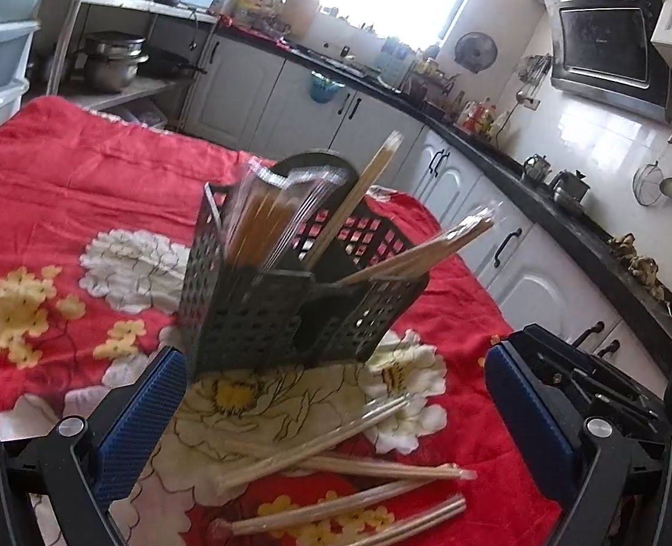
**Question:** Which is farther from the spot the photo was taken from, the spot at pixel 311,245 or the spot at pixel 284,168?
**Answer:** The spot at pixel 311,245

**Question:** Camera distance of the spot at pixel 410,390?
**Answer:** Around 34 cm

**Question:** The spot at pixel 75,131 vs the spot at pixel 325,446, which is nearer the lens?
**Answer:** The spot at pixel 325,446

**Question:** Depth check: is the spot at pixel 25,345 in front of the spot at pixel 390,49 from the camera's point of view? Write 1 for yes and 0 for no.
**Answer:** 1

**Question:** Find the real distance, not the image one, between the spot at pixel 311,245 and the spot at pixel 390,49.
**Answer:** Around 232 cm

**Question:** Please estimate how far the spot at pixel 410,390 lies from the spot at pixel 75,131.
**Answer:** Around 56 cm

